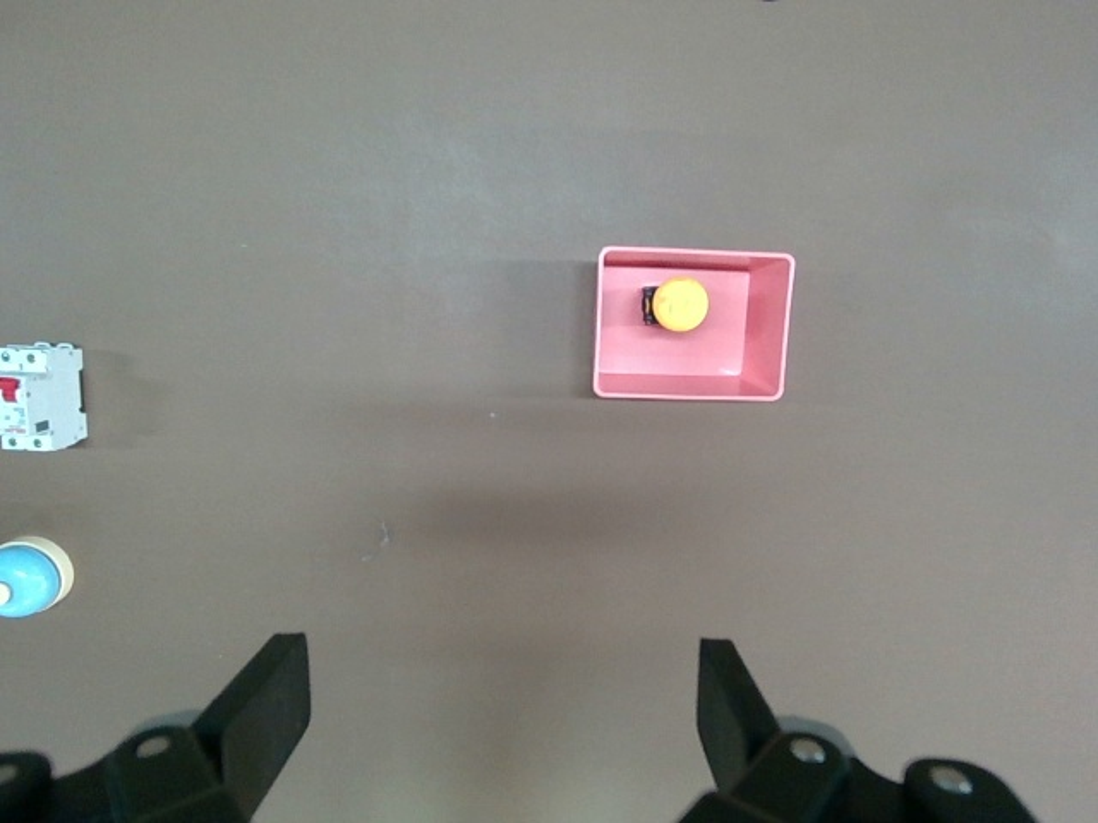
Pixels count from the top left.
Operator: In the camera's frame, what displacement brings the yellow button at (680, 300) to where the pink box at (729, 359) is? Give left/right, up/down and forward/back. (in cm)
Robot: right 6.0, down 3.4 and forward 9.2
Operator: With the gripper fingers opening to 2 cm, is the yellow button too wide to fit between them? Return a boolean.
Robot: True
